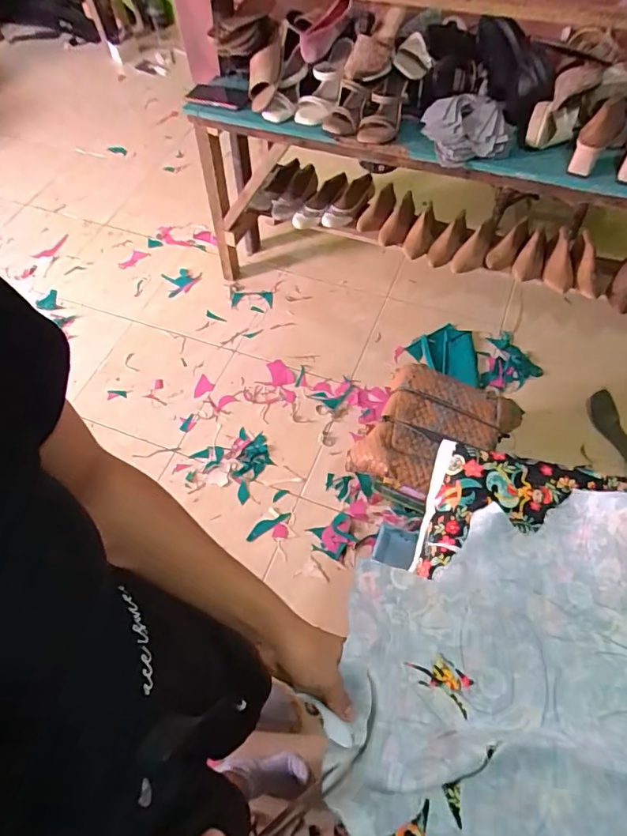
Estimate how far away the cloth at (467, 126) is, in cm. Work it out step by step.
Edges: (421, 131), (513, 131)
Physical size ≈ 21.0 cm
Size in pixels = 513 - 421 = 92 px
Focal length ≈ 490 px
Distance = focal length * physical size / size in pixels = 490 * 21.0 / 92 = 111.8 cm
